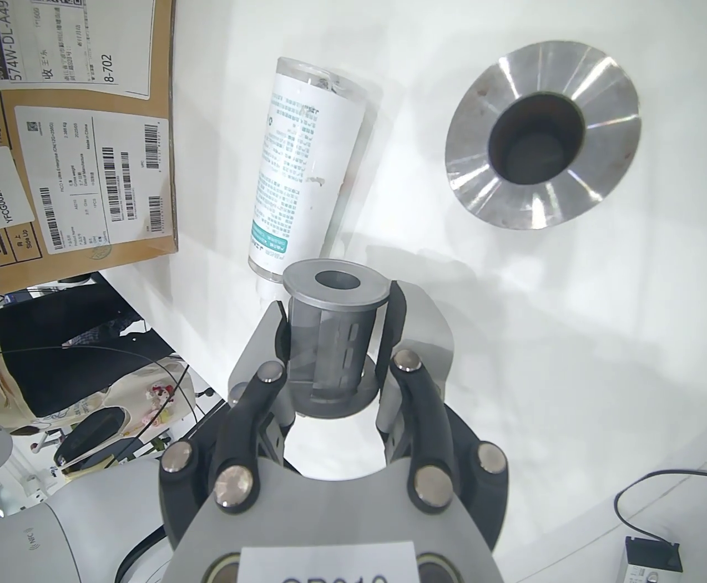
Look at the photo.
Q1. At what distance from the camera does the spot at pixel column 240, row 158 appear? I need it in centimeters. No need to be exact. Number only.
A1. 18

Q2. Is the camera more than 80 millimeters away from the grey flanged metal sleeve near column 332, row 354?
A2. yes

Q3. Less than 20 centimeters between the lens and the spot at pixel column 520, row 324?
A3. yes

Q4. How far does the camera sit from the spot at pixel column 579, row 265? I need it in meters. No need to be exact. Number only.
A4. 0.10

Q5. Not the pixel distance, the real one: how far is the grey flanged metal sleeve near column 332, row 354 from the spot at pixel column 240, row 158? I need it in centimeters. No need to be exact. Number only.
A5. 15

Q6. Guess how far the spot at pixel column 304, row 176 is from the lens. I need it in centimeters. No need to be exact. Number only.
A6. 11

